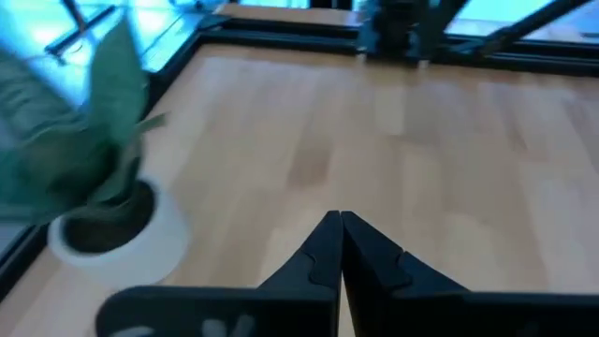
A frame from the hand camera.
<question>Estimate depth: the spot at pixel 490,71. Answer in metres.</question>
<answer>Around 0.512 m</answer>
<question>Let me know the depth of the spot at pixel 79,65. Answer in metres.</question>
<answer>Around 2.154 m</answer>
<question>At what distance from the camera does the spot at pixel 552,63 appear, in metres?</question>
<answer>Around 0.497 m</answer>
<question>How far from the camera would you say the spot at pixel 99,266 is, in metres?</question>
<answer>Around 0.249 m</answer>
<question>Distance from camera to the spot at pixel 361,54: does it exceed 1 m?</question>
<answer>Nope</answer>
<question>How far from the camera would you say the spot at pixel 58,308 is, in metres?</question>
<answer>Around 0.289 m</answer>
